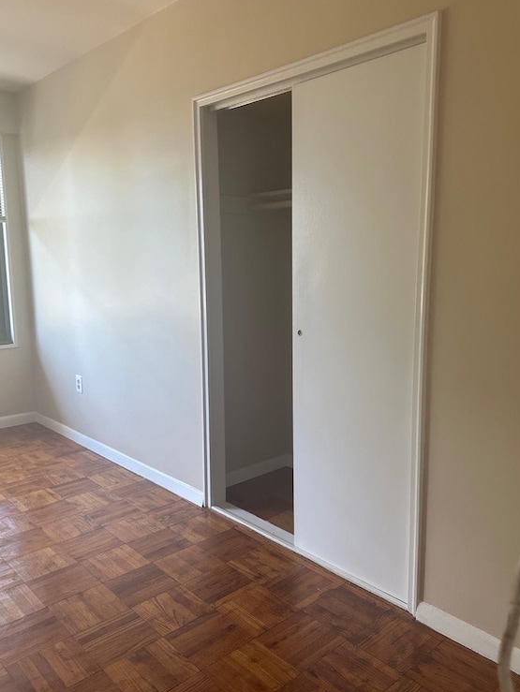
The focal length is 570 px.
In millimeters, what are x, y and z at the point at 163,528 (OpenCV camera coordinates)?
(-470, 891, 2778)

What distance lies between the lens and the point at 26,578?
2.37 metres

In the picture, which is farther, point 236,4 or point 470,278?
point 236,4

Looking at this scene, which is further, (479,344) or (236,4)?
(236,4)

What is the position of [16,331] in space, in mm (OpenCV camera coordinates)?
(-1937, -120, 4546)

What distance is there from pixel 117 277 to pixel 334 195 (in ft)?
5.61

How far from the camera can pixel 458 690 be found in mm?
1698

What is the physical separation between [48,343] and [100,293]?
1.01 meters

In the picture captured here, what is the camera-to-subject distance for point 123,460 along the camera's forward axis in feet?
11.9

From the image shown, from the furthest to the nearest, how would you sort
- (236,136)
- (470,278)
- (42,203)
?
(42,203)
(236,136)
(470,278)

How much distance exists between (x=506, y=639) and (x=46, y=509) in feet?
9.46

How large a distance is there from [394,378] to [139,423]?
1.90 m

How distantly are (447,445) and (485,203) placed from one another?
2.59 feet

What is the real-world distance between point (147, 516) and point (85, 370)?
1387mm

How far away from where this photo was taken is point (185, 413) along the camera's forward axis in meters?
3.06

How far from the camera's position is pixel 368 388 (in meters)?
2.14

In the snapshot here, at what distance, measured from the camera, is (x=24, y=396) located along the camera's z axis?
15.2ft

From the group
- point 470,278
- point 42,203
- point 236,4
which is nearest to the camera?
point 470,278

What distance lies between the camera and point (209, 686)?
1.74m

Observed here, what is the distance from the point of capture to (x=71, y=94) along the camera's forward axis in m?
3.64

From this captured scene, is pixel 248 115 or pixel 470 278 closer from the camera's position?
pixel 470 278

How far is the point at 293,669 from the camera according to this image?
70.8 inches

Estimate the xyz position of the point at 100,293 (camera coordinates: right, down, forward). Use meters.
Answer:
(-1.01, -0.33, 3.63)
